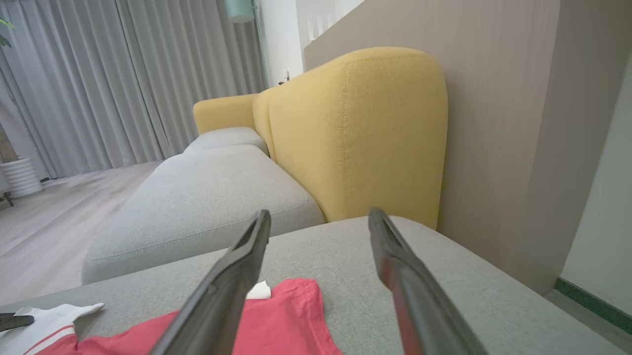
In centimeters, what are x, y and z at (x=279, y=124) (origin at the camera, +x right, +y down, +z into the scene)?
(-18.5, -35.8, 119.2)

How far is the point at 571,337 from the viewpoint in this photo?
0.209m

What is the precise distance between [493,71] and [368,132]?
10.77 inches

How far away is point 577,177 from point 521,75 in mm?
261

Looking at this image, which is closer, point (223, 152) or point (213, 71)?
point (223, 152)

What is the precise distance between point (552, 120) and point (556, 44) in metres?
0.125

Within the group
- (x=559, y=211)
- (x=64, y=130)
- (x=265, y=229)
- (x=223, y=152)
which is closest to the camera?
(x=265, y=229)

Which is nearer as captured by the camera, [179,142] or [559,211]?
[559,211]

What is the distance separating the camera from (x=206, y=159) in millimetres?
1066

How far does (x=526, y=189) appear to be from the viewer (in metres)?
0.468

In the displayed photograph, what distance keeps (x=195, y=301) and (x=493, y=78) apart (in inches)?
24.98

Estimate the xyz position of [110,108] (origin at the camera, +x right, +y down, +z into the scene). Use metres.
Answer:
(-2.504, -1.091, 2.866)

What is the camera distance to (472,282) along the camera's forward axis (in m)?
0.286

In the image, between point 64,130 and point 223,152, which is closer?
point 223,152

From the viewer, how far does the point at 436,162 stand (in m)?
0.603

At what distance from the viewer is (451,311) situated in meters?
0.063

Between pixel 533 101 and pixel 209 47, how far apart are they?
350.5 cm

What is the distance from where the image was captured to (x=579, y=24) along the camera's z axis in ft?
1.203

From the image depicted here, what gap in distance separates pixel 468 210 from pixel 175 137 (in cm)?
351.4

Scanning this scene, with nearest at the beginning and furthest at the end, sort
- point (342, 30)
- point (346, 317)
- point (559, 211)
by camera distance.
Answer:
point (346, 317) < point (559, 211) < point (342, 30)

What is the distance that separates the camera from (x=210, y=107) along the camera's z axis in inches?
99.86

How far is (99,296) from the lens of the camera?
0.311 m

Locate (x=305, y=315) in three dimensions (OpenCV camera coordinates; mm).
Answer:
(-11, 115, 236)
